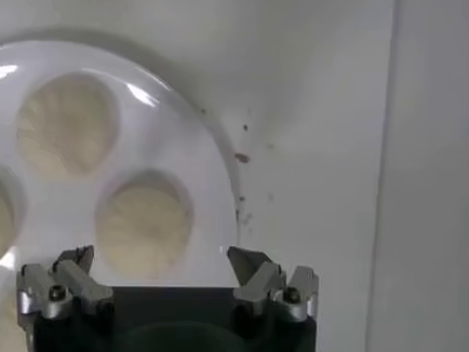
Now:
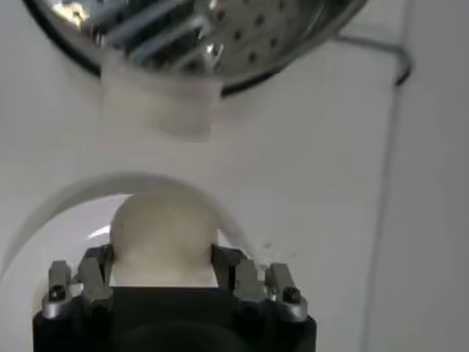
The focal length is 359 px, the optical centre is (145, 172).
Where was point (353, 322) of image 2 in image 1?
[358, 227]
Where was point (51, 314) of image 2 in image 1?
on the gripper
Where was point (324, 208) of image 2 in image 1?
[316, 80]
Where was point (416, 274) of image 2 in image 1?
[433, 165]
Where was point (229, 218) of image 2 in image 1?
[191, 91]
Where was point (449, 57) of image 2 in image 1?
out of view
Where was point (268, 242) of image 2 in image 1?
[244, 123]
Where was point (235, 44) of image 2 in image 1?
out of view
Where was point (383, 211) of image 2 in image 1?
[389, 83]
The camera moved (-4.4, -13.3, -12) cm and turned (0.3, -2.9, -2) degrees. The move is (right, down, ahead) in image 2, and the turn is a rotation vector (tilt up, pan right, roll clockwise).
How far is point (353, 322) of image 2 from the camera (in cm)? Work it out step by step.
Match in image 1: (358, 227)
Lens distortion: small
With the camera's turn undone = (358, 227) rotated by (-0.3, 2.9, 2) degrees = (381, 239)
Shift in y = 239 - 322 = -83 px
Pixels from centre = 239 - 172 = 67 px
Depth = (focal length · move down - pixels from centre · move ahead) / shift = (359 · (-13.3) - 67 · (-12)) / (-83) = (-4774.7 - (-804)) / (-83) = -3970.7 / (-83) = 47.8 cm
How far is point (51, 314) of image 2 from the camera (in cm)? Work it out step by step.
Match in image 1: it moves with the camera, so can't triangulate
Depth by eye ≈ 13.8 cm
